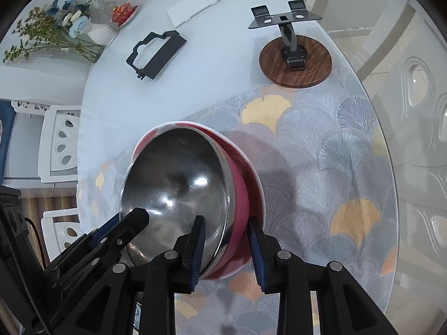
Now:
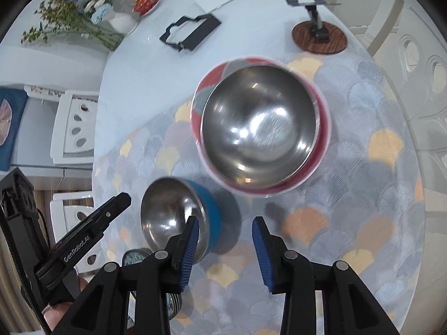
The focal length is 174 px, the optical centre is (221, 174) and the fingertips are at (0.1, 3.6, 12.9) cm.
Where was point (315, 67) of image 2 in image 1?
[280, 111]
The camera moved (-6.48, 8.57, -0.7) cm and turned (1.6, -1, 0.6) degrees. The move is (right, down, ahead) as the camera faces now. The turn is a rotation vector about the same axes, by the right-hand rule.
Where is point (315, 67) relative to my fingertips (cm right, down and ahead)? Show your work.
Same point in image 1: (280, 111)
Lens distortion: too large to triangulate
Depth ≈ 18.9 cm
Right of the camera ≈ 13.6 cm
Down from the camera ≈ -15.4 cm
From the fingertips = (right, down, depth) - fingertips = (13.6, -15.4, 18.9) - (0.1, 3.6, 12.9) = (13.5, -19.0, 6.0) cm
Between the fingers? no
